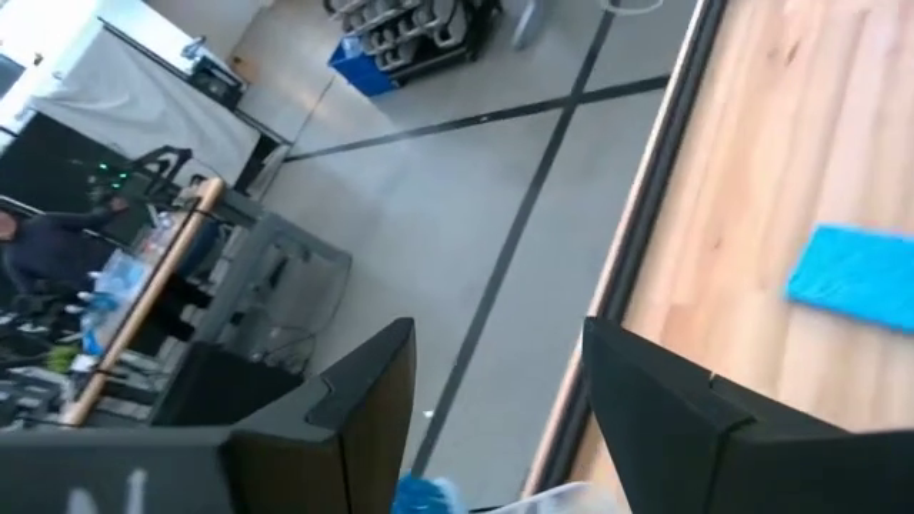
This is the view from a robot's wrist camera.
- Compute the lateral displacement of the blue sponge at x=851, y=279 from the center of the fingertips. In mm, please.
- Best guess: 267 millimetres right.
- Estimate the distance between the camera and the blue sponge at x=851, y=279. In mm, please.
- Roughly 325 millimetres.
